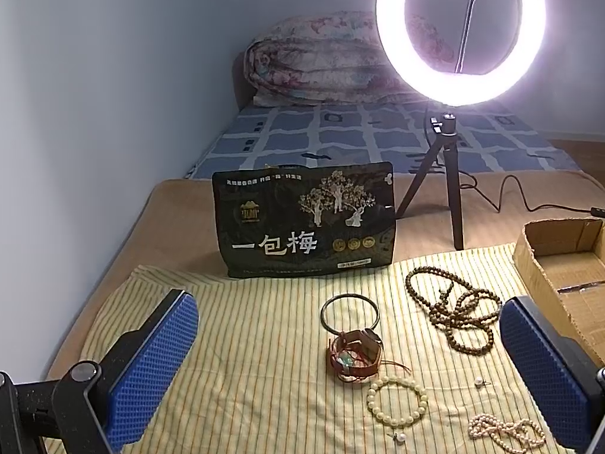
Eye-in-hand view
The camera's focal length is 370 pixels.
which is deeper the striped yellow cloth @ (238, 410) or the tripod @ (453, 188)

The tripod

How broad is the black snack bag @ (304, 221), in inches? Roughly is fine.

6 in

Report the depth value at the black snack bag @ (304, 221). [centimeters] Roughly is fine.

48 cm

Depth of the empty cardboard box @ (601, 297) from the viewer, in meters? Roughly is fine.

0.41 m

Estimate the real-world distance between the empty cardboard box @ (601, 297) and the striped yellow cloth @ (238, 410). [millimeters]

487 mm

